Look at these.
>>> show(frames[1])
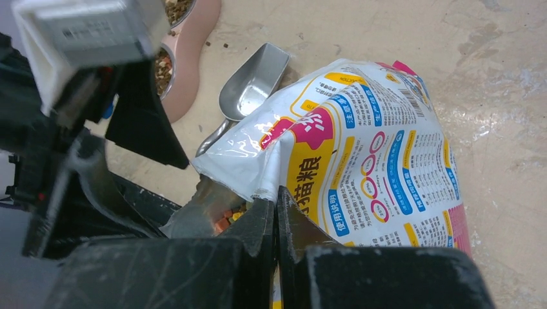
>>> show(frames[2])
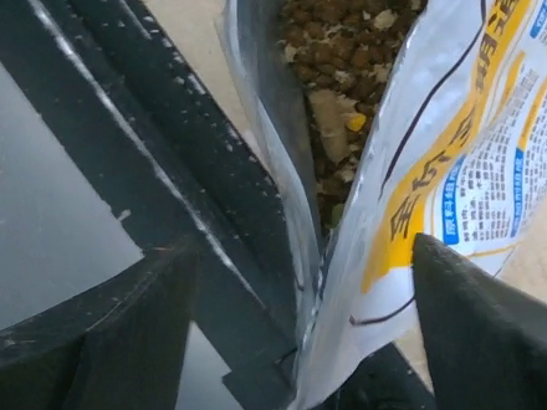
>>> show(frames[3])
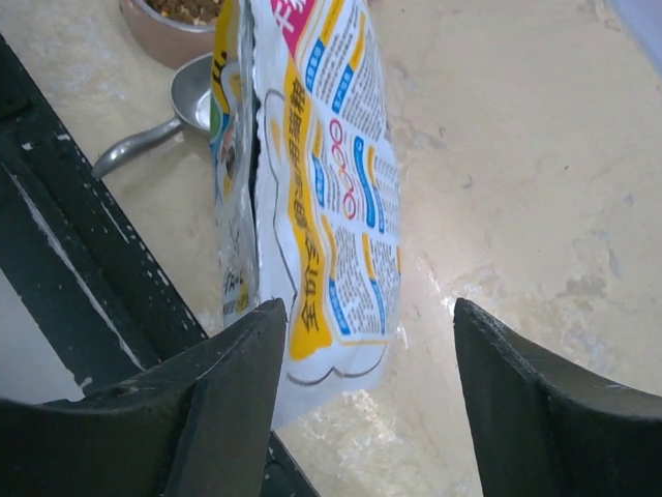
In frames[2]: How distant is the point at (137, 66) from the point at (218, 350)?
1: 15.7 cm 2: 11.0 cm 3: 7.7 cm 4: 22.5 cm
4
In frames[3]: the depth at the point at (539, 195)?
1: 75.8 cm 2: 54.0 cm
2
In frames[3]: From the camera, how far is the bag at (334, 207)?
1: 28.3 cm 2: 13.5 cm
1
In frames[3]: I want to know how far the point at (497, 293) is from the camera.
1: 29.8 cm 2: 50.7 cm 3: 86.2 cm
2
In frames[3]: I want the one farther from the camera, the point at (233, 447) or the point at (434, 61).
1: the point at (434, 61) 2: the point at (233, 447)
1
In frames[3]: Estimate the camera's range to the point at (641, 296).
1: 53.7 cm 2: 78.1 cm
1
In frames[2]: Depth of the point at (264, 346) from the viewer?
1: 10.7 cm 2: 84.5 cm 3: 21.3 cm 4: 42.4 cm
4
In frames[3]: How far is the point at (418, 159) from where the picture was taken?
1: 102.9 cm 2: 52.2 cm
2
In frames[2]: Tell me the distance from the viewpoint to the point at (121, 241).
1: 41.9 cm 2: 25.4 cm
1
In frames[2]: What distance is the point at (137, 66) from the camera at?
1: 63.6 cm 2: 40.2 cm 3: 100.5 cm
2
